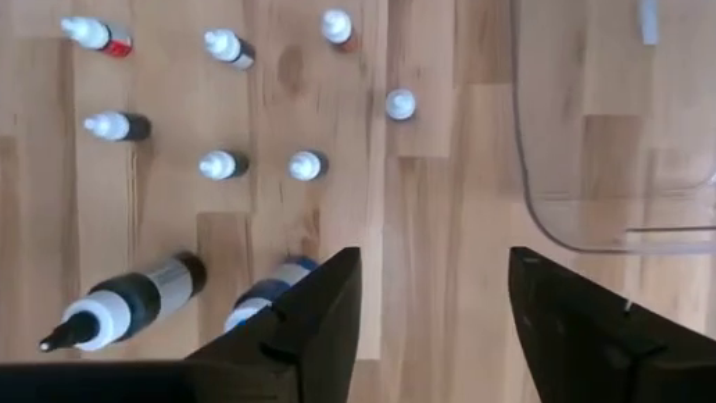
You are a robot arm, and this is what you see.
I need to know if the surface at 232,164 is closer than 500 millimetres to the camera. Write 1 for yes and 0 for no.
1
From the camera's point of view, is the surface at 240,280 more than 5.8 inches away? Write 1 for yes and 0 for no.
1
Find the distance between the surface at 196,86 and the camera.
About 31.9 centimetres
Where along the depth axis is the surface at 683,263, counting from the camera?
About 28.3 centimetres
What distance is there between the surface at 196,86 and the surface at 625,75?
About 28.9 centimetres
